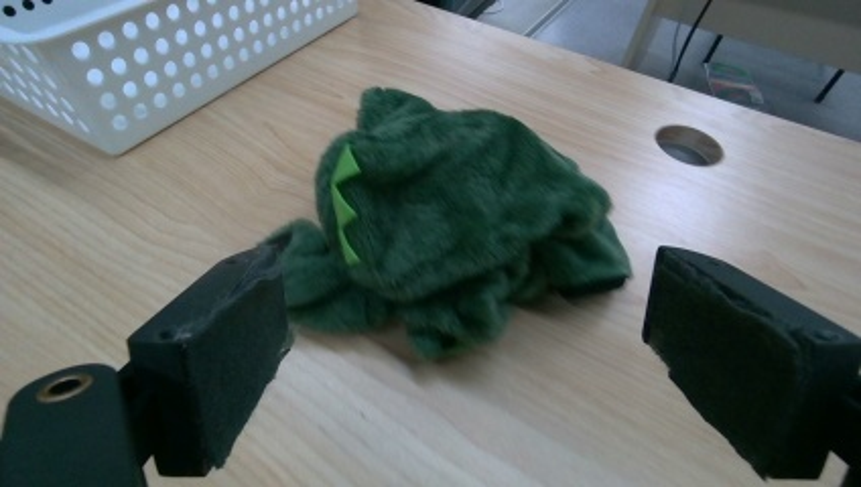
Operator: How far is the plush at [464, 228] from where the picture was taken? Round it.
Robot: 19 cm
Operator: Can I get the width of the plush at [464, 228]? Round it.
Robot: 16 cm
